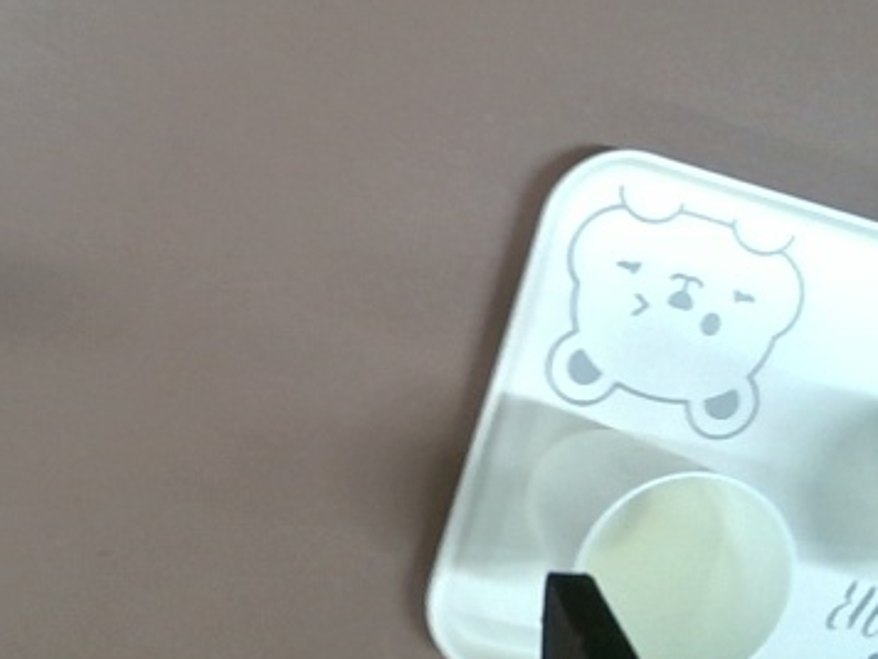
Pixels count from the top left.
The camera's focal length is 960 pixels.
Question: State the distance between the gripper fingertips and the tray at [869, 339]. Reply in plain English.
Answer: Roughly 13.2 inches.

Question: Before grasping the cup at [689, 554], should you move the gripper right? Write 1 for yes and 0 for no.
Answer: 1

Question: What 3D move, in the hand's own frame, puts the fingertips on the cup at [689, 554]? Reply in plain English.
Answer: Shift 6.3 inches right, 2.9 inches down and 8.5 inches forward.

